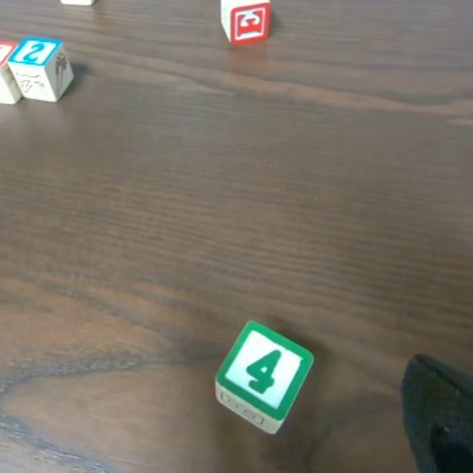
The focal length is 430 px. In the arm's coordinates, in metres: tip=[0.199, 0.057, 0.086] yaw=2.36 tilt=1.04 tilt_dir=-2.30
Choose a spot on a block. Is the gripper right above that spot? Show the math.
Block: at (263, 372)
Where the gripper would land: (206, 454)
Offset right in the image ≈ 0.023 m
Offset up in the image ≈ 0.025 m
Image right, in the arm's axes = (cos(yaw), sin(yaw)) = (cos(2.36), sin(2.36)) = (-0.710, 0.704)
Image up, in the arm's axes = (-sin(yaw), cos(yaw)) = (-0.704, -0.710)
Move = offset right × image right + offset up × image up = 0.023 × (-0.710, 0.704) + 0.025 × (-0.704, -0.710) = (-0.034, -0.002) m
New position = tip + move = (0.199, 0.057) + (-0.034, -0.002) = (0.165, 0.055) m
Distance to move = √((-0.034)² + (-0.002)²) = 0.034 m
Lined up (within 0.02 m)? 0.034 ≥ 0.02, so no
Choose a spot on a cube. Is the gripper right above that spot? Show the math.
Cube: at (242, 25)
Where the gripper would land: (206, 454)
Offset right in the image ≈ 0.032 m
Offset up in the image ≈ 0.287 m
Image right, in the arm's axes = (cos(yaw), sin(yaw)) = (cos(2.36), sin(2.36)) = (-0.710, 0.704)
Image up, in the arm's axes = (-sin(yaw), cos(yaw)) = (-0.704, -0.710)
Move = offset right × image right + offset up × image up = 0.032 × (-0.710, 0.704) + 0.287 × (-0.704, -0.710) = (-0.225, -0.181) m
New position = tip + move = (0.199, 0.057) + (-0.225, -0.181) = (-0.026, -0.124) m
Distance to move = √((-0.225)² + (-0.181)²) = 0.289 m
Lined up (within 0.02 m)? 0.289 ≥ 0.02, so no
